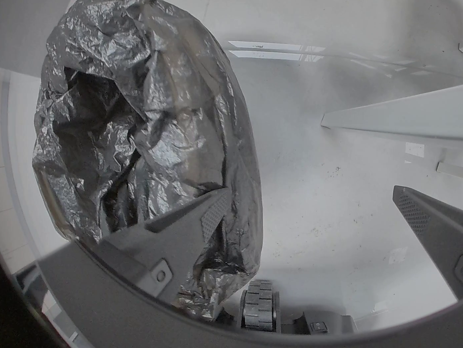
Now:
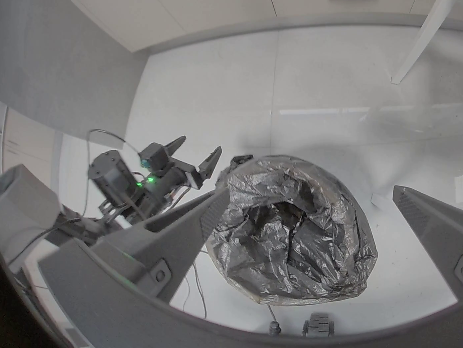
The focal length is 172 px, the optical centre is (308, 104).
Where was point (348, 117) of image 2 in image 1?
[312, 18]
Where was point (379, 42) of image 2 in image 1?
out of view
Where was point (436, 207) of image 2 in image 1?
on the gripper
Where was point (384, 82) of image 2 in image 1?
out of view
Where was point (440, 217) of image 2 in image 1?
on the gripper
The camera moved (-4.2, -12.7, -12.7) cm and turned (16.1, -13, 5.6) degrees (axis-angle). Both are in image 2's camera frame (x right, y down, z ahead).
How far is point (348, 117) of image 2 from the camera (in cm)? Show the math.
Match in image 1: (312, 18)
Lens distortion: too large to triangulate
Depth ≈ 51.0 cm
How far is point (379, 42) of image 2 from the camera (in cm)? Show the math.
Match in image 1: out of view, so can't triangulate
Depth ≈ 59.5 cm
